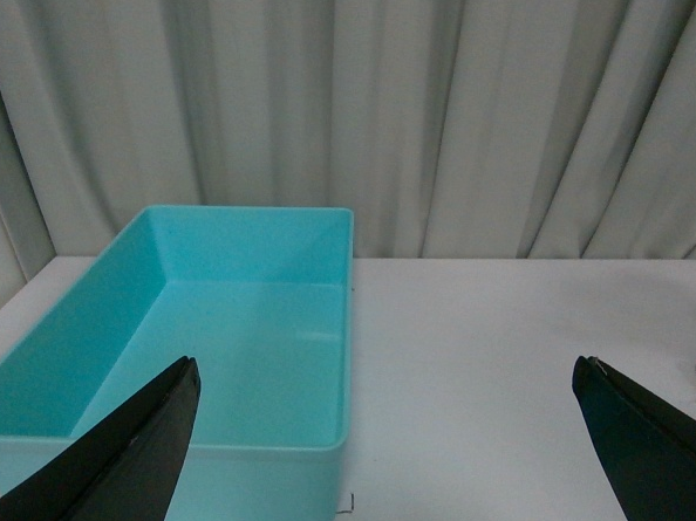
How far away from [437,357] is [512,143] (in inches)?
10.26

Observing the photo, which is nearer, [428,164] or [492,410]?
[492,410]

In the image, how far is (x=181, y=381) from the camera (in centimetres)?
8.9

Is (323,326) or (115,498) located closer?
(115,498)

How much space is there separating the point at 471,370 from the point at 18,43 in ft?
1.864

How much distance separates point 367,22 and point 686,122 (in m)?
0.379

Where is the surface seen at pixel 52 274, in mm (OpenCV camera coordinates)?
(-386, 18, 597)

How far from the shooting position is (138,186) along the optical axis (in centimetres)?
57.2

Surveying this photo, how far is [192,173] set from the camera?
55.2cm

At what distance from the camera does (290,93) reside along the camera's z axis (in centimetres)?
51.8

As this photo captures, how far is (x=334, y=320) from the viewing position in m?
0.523

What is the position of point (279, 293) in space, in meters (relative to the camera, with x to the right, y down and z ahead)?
(-0.083, 0.040, 0.564)

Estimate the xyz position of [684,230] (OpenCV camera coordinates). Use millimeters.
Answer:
(454, -41, 635)

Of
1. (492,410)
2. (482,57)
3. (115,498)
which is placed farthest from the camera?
(482,57)

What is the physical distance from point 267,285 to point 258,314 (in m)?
0.059

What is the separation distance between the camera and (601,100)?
0.519 m

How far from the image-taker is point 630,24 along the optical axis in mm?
476

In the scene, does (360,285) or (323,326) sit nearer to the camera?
(323,326)

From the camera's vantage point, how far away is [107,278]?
0.441 metres

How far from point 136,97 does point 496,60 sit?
0.382 m

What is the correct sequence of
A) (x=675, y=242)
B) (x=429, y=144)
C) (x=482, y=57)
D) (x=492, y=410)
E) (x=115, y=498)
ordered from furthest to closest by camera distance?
(x=675, y=242), (x=429, y=144), (x=482, y=57), (x=492, y=410), (x=115, y=498)

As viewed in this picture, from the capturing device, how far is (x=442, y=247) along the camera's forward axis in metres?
0.639
